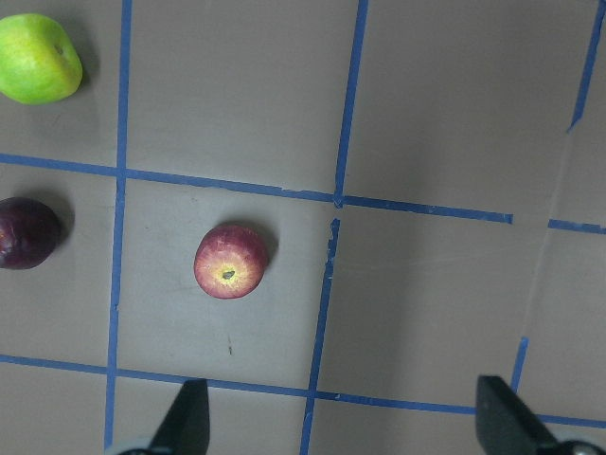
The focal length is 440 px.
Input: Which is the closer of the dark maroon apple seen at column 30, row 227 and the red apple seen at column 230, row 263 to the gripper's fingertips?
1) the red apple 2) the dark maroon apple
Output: 1)
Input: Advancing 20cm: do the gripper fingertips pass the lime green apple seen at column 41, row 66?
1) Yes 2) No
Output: 2)
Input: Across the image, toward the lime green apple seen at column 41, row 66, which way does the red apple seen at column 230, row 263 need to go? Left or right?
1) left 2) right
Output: 1)
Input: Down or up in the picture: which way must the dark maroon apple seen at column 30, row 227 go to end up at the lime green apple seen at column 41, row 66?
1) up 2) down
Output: 1)
